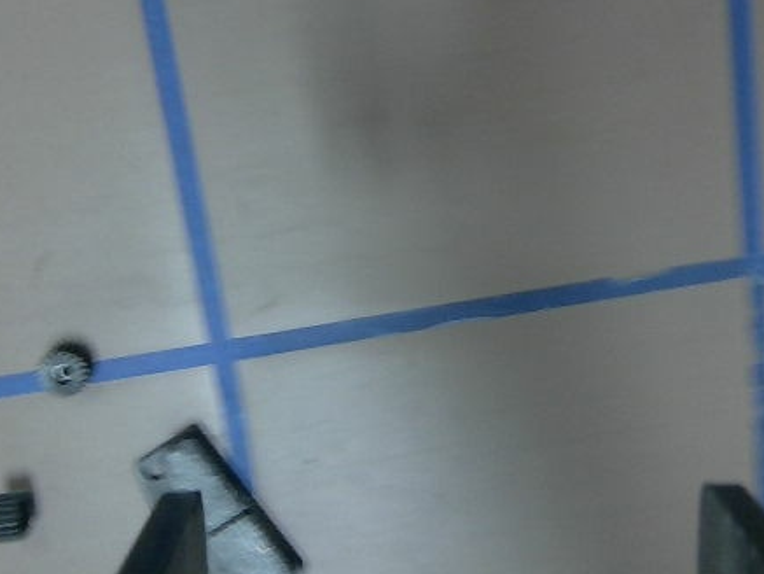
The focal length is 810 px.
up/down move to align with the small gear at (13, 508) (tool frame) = 3.8 inches down
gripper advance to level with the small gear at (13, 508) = 7.4 inches
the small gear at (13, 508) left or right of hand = Left
